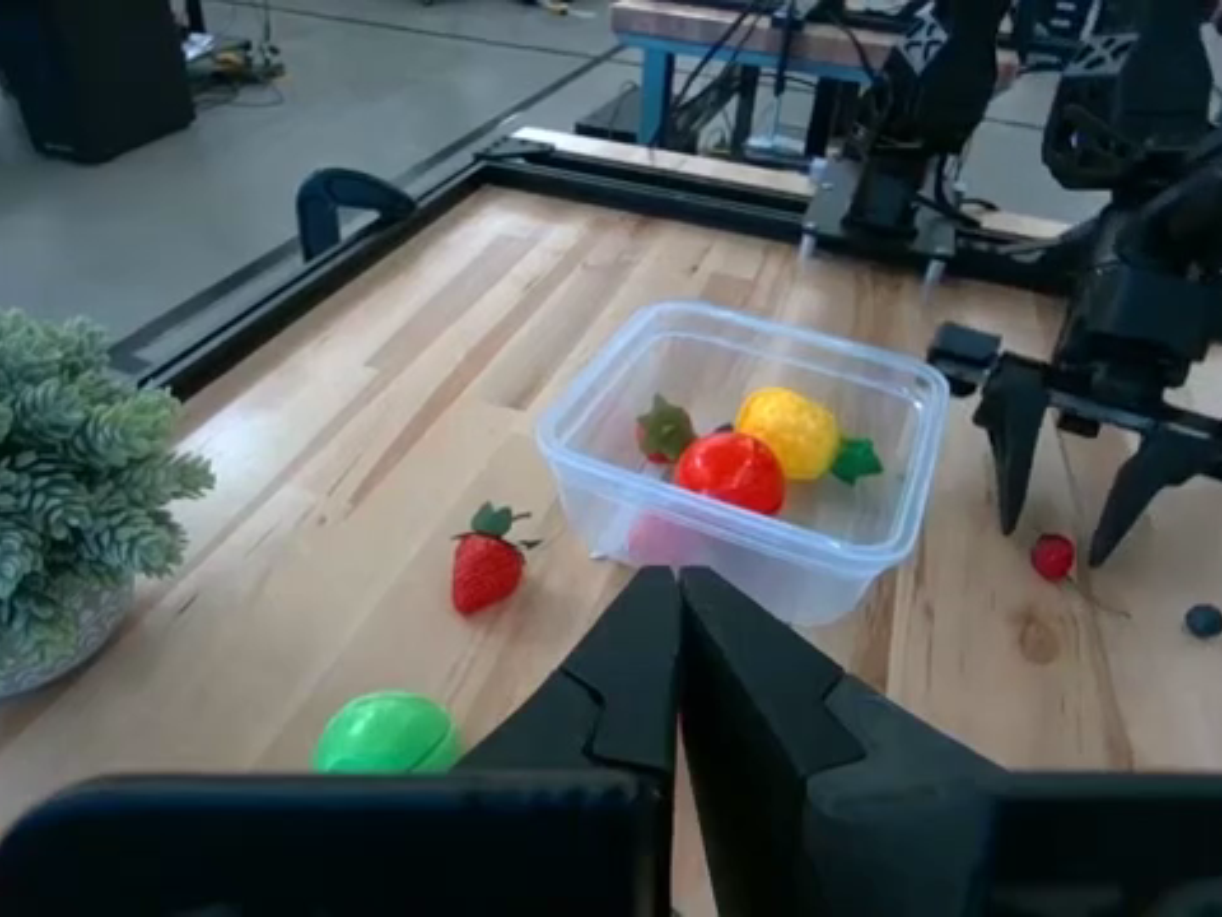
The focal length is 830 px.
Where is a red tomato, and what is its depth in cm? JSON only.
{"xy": [729, 469], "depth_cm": 38.7}
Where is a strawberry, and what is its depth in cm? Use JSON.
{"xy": [487, 571], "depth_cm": 36.5}
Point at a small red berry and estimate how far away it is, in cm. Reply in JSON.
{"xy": [1052, 551], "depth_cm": 40.7}
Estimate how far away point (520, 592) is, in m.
0.382
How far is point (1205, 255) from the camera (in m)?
0.386
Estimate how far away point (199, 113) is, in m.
3.620
